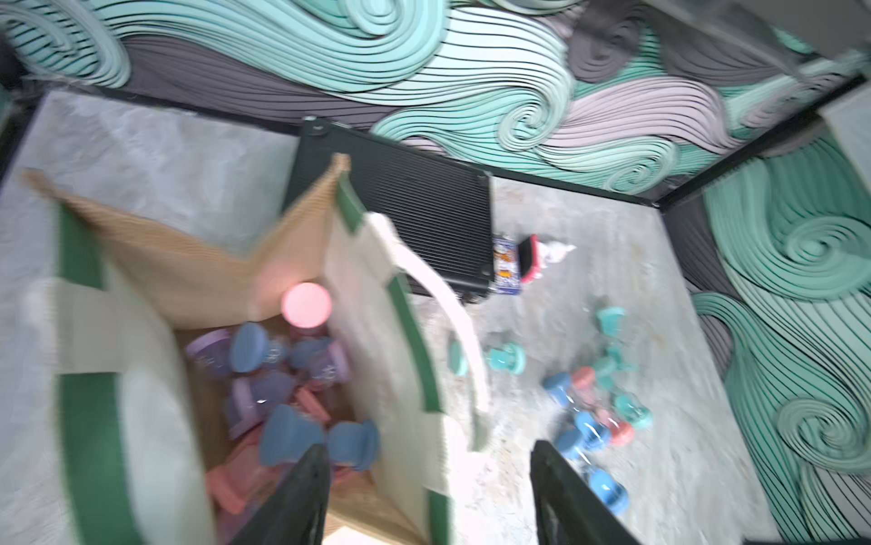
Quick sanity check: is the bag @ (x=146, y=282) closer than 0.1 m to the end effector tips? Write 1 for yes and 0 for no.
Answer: 0
